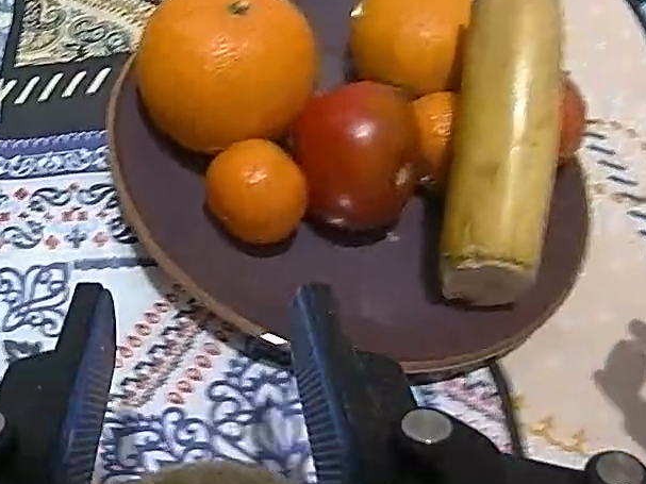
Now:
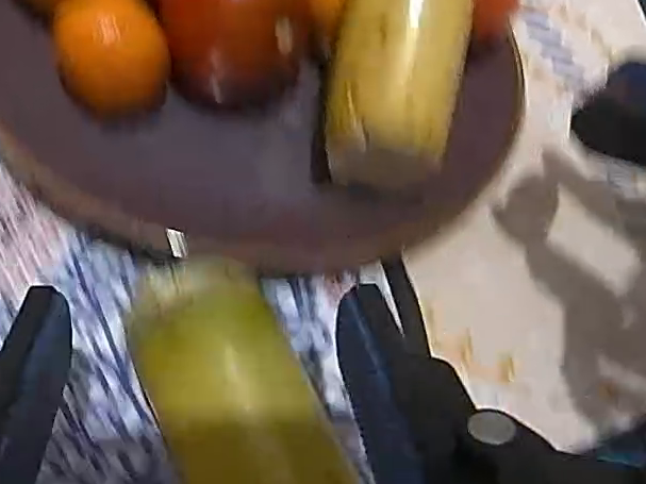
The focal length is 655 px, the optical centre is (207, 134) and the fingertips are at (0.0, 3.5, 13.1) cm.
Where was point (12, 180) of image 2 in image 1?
[172, 302]
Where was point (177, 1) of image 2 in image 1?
[312, 146]
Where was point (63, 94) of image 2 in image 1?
[214, 227]
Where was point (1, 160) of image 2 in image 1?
[161, 284]
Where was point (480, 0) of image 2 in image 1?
[562, 139]
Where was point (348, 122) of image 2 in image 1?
[463, 252]
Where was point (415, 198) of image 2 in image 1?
[509, 305]
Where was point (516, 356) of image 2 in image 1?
[588, 429]
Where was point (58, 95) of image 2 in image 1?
[209, 228]
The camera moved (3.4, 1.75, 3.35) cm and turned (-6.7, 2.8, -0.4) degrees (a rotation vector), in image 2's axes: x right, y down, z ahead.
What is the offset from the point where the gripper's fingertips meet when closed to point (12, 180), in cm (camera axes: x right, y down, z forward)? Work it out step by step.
Match in image 1: (172, 302)
Lens distortion: small
Corrected for the turn = (172, 302) rotated by (6.7, -2.8, 0.4) degrees = (140, 223)
Shift in x = 140 − 12 = 128 px
Pixels from centre = 140 − 207 = -67 px
Depth = (focal length × move right − pixels from centre × move ahead) ÷ shift = (655 × 3.4 − (-67) × 3.35) ÷ 128 = (2227 − (-224.45)) ÷ 128 = 2451.45 ÷ 128 = 19.2 cm
Right of the camera ≈ -5.9 cm
Down from the camera ≈ 1.4 cm
Offset = (right, down, depth) − fingertips = (-5.9, 1.4, 19.2) − (0.0, 3.5, 13.1) = (-5.9, -2.1, 6.1) cm
Would closing now pinch that exact spot? no
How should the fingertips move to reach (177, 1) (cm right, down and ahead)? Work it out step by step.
Match in image 1: (312, 146)
Lens distortion: small
Corrected for the turn = (312, 146) rotated by (6.7, -2.8, 0.4) degrees = (280, 70)
Shift in x = 280 − 177 = 103 px
Pixels from centre = 280 − 207 = 73 px
Depth = (focal length × move right − pixels from centre × move ahead) ÷ shift = (655 × 3.4 − 73 × 3.35) ÷ 103 = (2227 − 244.55) ÷ 103 = 1982.45 ÷ 103 = 19.2 cm
Right of the camera = (x − centre x) × depth ÷ focal length = (177 − 207) × 19.2 ÷ 655 = -0.9 cm
Down from the camera = (y − centre y) × depth ÷ focal length = (1 − 134) × 19.2 ÷ 655 = -3.9 cm
Offset = (right, down, depth) − fingertips = (-0.9, -3.9, 19.2) − (0.0, 3.5, 13.1) = (-0.9, -7.4, 6.1) cm
Would closing now pinch that exact spot? no
